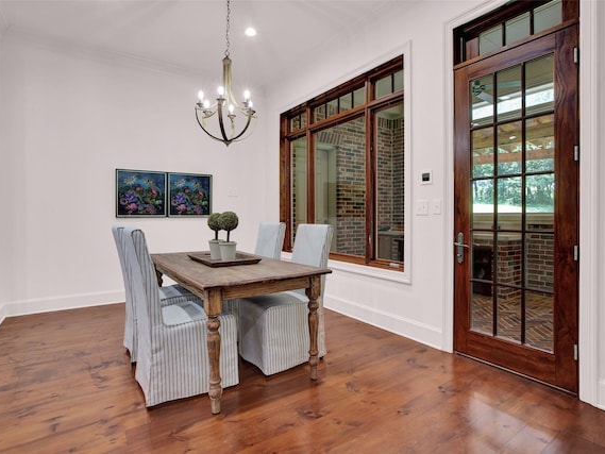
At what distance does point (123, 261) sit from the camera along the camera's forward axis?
249 centimetres

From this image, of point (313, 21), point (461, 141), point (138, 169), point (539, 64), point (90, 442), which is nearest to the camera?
point (90, 442)

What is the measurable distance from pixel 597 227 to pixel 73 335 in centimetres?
410

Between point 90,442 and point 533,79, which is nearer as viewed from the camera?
point 90,442

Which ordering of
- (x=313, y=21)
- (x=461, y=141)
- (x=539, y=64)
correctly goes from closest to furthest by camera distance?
1. (x=539, y=64)
2. (x=461, y=141)
3. (x=313, y=21)

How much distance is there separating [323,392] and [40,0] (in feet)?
13.6

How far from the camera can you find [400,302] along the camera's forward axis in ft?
10.7

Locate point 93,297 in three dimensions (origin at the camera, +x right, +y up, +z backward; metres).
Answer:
(-2.52, -0.84, -4.37)

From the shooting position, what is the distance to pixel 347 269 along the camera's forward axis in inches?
155

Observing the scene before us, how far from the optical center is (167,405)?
6.85 feet

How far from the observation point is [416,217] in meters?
3.09

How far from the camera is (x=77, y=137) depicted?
4282 millimetres

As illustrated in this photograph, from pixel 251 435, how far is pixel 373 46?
11.4 ft

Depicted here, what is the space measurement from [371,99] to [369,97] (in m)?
0.03

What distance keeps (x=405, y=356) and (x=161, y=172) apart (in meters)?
3.74

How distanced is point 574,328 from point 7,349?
4142mm

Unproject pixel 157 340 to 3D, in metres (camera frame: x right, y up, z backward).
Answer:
(-0.81, -0.64, -2.03)

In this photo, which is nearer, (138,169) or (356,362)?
(356,362)

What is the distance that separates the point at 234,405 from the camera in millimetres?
2079

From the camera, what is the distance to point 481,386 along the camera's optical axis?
2.25 metres

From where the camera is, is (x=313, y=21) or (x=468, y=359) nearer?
(x=468, y=359)

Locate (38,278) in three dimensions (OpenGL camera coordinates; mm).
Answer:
(-2960, -573, -4100)

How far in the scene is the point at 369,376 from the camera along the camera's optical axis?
7.94 feet
